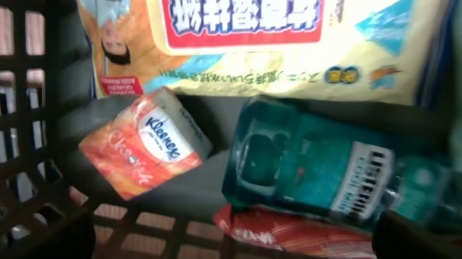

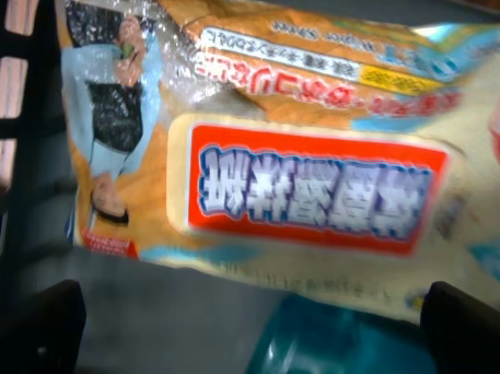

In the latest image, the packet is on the right.
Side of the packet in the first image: left.
